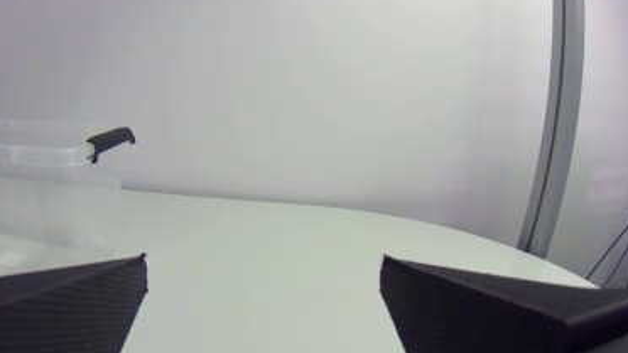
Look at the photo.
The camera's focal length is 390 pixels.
For the spot at pixel 426,166 versus the spot at pixel 421,230, the deeper object is the spot at pixel 426,166.
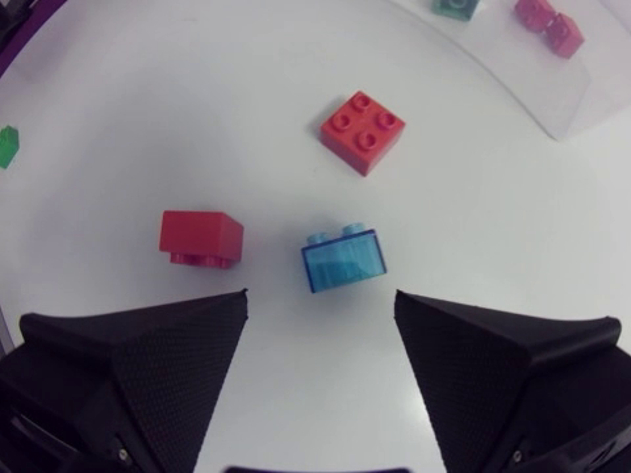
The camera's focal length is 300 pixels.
For the spot at pixel 258,67 versus the spot at pixel 220,377, the deeper object is the spot at pixel 258,67.
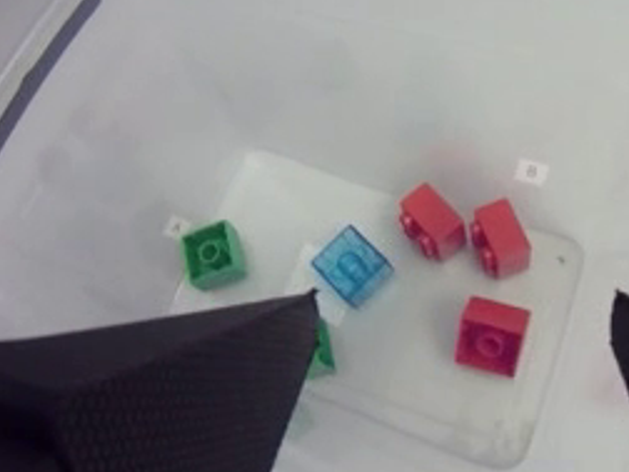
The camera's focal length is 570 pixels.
For the spot at pixel 233,453 versus the spot at pixel 505,243, the deeper object is the spot at pixel 505,243.
